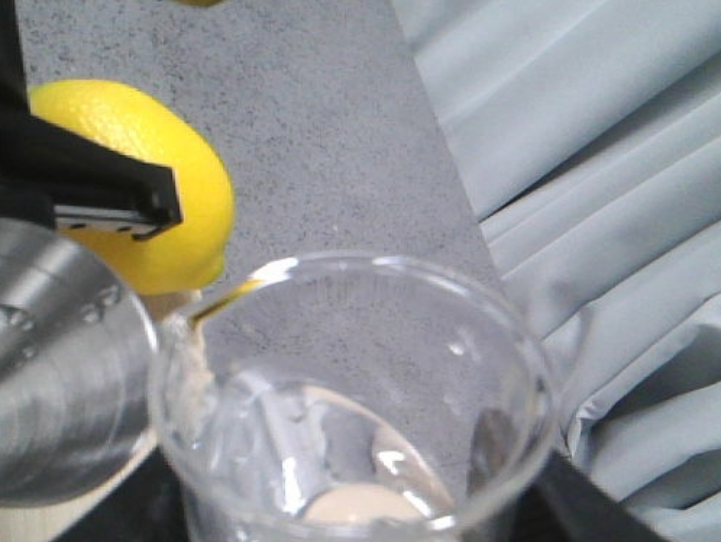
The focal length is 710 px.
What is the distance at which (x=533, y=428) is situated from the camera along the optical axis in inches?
3.87

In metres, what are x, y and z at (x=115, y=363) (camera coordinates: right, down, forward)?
(-0.043, 0.016, 0.126)

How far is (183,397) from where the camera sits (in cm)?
10.2

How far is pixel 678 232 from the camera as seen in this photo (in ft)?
1.650

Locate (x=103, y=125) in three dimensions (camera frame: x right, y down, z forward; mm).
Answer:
(-83, -47, 228)

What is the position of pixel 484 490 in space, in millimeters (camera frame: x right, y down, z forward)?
(16, 28, 89)

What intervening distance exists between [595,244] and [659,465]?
0.520 ft

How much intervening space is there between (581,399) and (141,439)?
17.64 inches

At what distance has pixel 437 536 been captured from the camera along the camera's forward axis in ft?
0.271

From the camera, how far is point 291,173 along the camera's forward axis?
43.6 centimetres

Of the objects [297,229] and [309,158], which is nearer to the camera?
[297,229]

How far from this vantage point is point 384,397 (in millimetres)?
119

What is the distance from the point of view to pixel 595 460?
51.6cm

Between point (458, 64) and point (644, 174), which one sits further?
point (458, 64)

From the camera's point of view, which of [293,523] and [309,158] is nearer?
[293,523]

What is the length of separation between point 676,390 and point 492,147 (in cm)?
24.5

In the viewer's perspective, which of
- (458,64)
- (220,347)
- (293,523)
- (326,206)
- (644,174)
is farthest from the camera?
(458,64)

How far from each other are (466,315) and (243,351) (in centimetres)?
3.5

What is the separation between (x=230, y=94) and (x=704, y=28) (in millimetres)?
335

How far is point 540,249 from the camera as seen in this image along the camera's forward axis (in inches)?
22.08

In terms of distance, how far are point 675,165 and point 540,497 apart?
0.453 metres

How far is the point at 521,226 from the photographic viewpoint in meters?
0.580

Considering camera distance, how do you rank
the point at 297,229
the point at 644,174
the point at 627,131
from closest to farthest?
the point at 297,229 < the point at 644,174 < the point at 627,131
